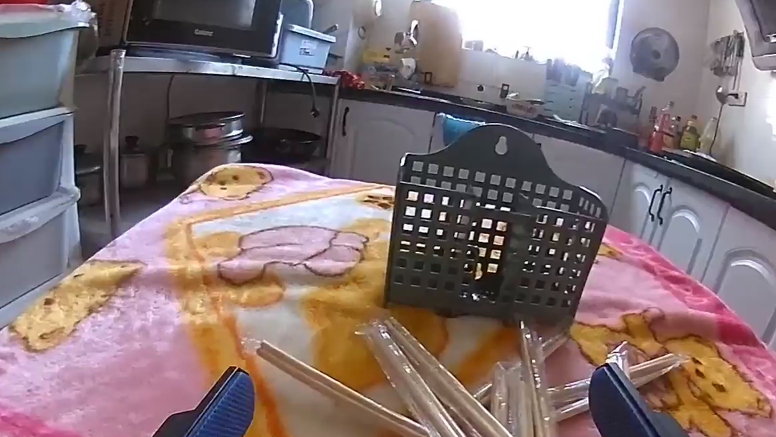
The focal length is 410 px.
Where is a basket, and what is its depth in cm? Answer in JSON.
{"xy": [488, 236], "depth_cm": 33.5}
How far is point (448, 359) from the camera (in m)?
0.289
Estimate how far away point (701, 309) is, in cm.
45.2
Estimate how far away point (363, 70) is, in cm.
200.9
